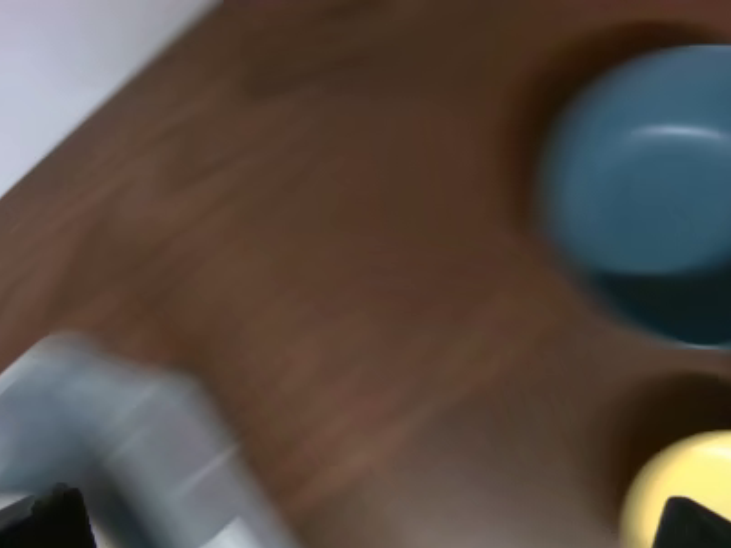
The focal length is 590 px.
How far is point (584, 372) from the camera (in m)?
0.383
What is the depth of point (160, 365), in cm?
44.1
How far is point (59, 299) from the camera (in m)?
0.460
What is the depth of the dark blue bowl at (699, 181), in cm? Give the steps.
Actual span: about 18.0 cm
Opposite edges: (696, 46), (711, 346)
Apparent span = sqrt((711 - 696)^2 + (346 - 46)^2) = 300 px
Depth = focal length * actual span / apparent span = 590 * 18.0 / 300 = 35.4 cm
